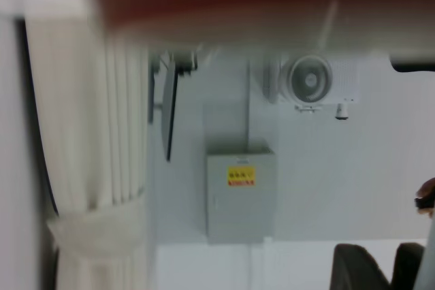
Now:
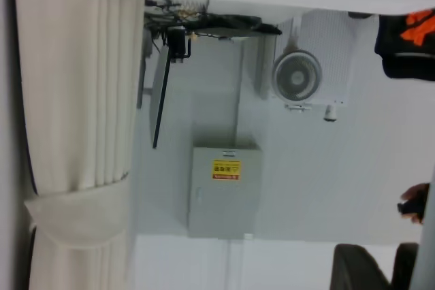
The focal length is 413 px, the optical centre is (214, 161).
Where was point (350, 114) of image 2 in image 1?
[361, 112]
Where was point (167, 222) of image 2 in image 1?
[186, 232]
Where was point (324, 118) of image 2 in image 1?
[335, 116]
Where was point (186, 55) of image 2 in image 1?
[193, 68]
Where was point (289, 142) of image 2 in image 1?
[302, 144]
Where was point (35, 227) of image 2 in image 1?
[58, 247]
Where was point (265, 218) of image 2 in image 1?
[284, 221]
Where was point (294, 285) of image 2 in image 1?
[318, 287]
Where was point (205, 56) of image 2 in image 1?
[213, 65]
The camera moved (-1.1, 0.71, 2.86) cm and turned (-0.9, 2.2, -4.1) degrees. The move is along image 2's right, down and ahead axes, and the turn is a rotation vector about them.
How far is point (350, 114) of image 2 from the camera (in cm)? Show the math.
Same point in image 1: (361, 112)
Lens distortion: small
Corrected for the turn = (361, 112) rotated by (0.9, -2.2, 4.1) degrees = (347, 116)
Parallax in x = 347 - 350 = -3 px, too small to triangulate
Depth by eye ≈ 312.0 cm
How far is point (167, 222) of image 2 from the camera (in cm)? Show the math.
Same point in image 1: (186, 232)
Lens distortion: small
Corrected for the turn = (186, 232) rotated by (0.9, -2.2, 4.1) degrees = (165, 223)
Parallax in x = 165 - 167 = -2 px, too small to triangulate
Depth by eye ≈ 318.5 cm
